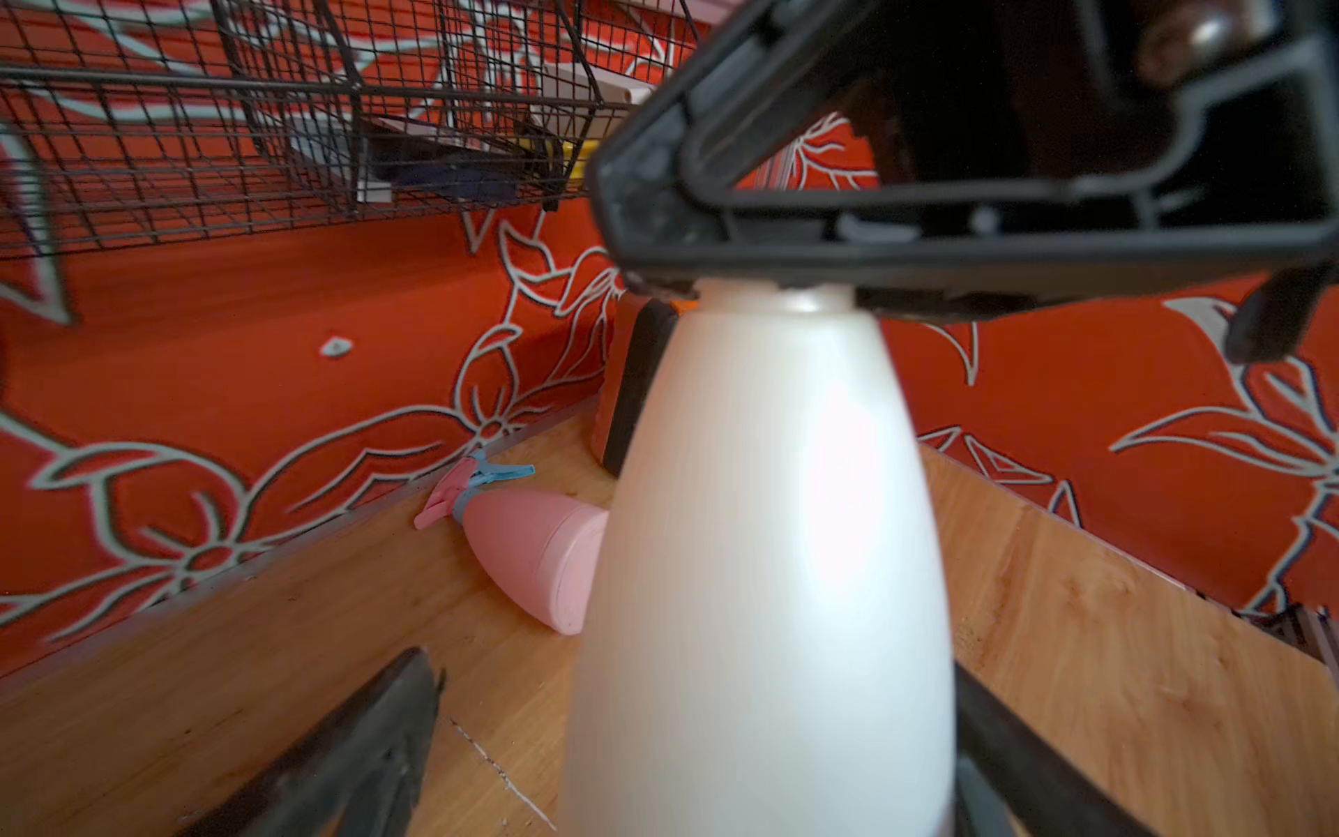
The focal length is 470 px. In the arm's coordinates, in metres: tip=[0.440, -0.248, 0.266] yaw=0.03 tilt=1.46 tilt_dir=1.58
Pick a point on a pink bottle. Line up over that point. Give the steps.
Pink bottle: pixel (532, 533)
Spot straight below the gripper: (678, 670)
Offset right in the picture ≈ -0.078 m
Offset up in the picture ≈ 0.170 m
Picture right, in the arm's axes = (cos(yaw), sin(yaw)) = (cos(0.03), sin(0.03)) = (1.000, 0.030)
Picture up, in the arm's axes = (-sin(yaw), cos(yaw)) = (-0.030, 1.000)
Move = offset right · picture right + offset up · picture up = -0.078 · (1.000, 0.030) + 0.170 · (-0.030, 1.000) = (-0.083, 0.168) m
New position = tip + move = (0.440, -0.248) + (-0.083, 0.168) = (0.357, -0.080) m
Length of the move = √((-0.083)² + 0.168²) = 0.187 m
Lined up before moving (within 0.02 m)? 0.187 ≥ 0.02, so no
